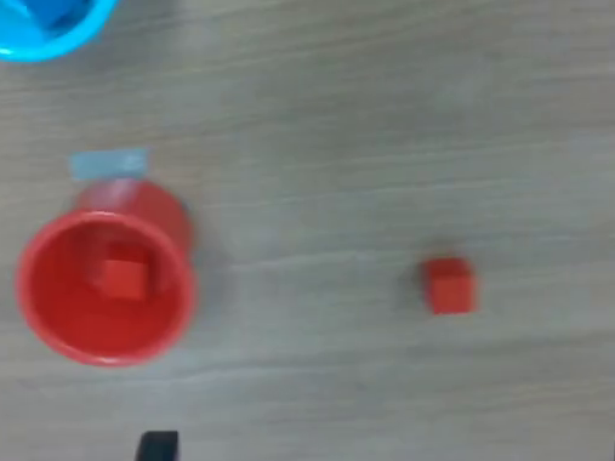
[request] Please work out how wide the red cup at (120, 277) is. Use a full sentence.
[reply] The estimated width of the red cup at (120, 277) is 89 mm.
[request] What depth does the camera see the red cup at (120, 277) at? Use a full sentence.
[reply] Looking through the camera, the red cup at (120, 277) is about 443 mm away.
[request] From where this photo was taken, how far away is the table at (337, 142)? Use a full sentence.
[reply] The table at (337, 142) lies at roughly 434 mm from the camera.
